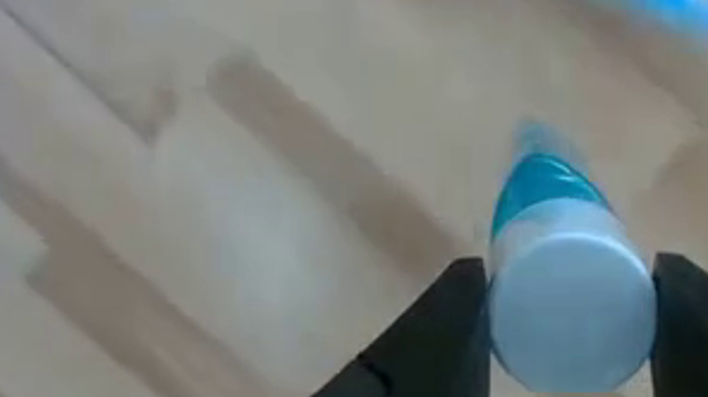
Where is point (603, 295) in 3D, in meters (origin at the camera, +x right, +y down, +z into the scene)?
(0.032, 0.012, 0.096)

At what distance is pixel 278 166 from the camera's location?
10.22 inches

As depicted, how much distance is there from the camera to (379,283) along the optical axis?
254 mm

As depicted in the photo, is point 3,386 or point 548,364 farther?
point 3,386

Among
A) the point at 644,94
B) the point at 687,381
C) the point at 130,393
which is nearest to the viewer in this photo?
the point at 687,381

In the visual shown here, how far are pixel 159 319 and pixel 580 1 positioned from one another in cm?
16.9

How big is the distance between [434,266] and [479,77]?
0.063 m

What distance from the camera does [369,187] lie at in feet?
0.838

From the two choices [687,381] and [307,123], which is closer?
[687,381]

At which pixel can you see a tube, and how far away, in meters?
(568, 281), 0.096 meters

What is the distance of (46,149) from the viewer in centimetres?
26.9

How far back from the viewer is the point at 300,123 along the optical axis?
25.9 centimetres

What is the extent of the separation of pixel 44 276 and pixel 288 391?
0.085m

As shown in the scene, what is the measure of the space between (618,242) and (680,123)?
0.547 feet

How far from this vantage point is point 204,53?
26.3cm

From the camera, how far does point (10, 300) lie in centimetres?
27.0

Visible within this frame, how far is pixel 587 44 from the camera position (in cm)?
24.6

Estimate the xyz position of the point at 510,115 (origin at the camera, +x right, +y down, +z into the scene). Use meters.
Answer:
(0.051, -0.027, 0.250)
